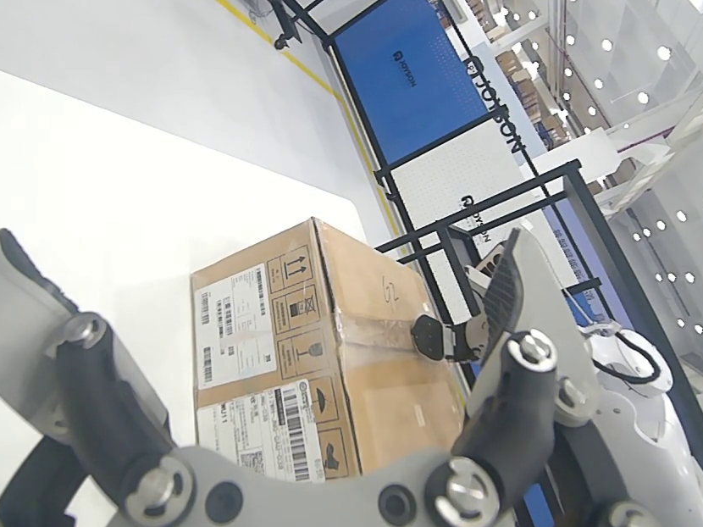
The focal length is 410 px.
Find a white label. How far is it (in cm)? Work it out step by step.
Location: (232, 320)
Edges: (225, 279), (237, 380)
Span in the image = sqrt((237 - 225)^2 + (380 - 279)^2) = 102 px
True span: about 9.7 cm
Depth = focal length * true span / span in the image = 410 * 9.7 / 102 = 39.0 cm
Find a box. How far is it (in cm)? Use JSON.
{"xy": [312, 382], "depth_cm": 32.5}
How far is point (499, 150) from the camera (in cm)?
306.6
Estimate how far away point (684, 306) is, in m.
4.842
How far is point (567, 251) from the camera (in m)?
2.782
